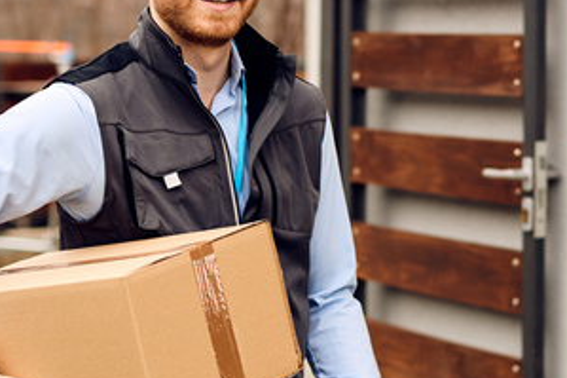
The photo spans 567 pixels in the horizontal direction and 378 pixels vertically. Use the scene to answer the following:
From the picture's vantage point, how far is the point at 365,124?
529cm

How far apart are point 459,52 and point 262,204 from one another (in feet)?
8.58

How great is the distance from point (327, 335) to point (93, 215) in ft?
1.53

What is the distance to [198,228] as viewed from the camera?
2.13 meters

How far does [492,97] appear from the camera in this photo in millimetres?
4734

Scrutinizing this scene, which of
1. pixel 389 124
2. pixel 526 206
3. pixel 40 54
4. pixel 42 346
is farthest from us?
pixel 40 54

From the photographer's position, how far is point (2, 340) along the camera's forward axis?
1.90m

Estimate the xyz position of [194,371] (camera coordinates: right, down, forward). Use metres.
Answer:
(-0.11, 0.23, 1.91)

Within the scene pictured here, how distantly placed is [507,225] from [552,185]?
0.26 metres

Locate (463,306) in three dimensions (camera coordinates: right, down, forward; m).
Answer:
(0.60, 0.39, 4.91)

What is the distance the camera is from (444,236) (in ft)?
16.4

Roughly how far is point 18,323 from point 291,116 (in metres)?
0.58

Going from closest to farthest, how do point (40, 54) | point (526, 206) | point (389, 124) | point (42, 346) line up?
point (42, 346), point (526, 206), point (389, 124), point (40, 54)

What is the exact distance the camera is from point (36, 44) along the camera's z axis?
44.0ft

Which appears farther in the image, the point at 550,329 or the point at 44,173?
the point at 550,329

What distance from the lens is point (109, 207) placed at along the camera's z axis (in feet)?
6.90

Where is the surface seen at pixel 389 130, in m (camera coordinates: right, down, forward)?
(0.38, -0.21, 5.22)

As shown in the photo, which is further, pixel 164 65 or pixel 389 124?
pixel 389 124

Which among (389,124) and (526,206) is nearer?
(526,206)

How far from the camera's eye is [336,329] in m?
2.37

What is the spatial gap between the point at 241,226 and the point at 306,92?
1.26 ft

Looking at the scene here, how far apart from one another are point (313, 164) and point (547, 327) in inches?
94.3

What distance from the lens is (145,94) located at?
84.1 inches
